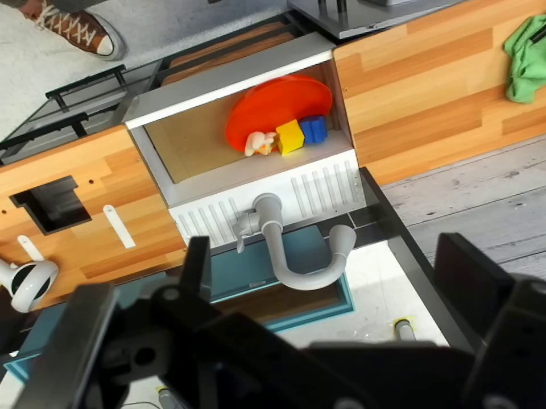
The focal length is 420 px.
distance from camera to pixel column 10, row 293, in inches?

28.7 in

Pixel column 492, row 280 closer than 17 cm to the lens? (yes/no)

yes

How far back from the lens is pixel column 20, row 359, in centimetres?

66.5 cm

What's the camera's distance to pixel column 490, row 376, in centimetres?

7.7 cm

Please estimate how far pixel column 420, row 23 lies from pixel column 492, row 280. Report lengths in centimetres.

57.0 cm

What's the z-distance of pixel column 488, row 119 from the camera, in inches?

27.3 in

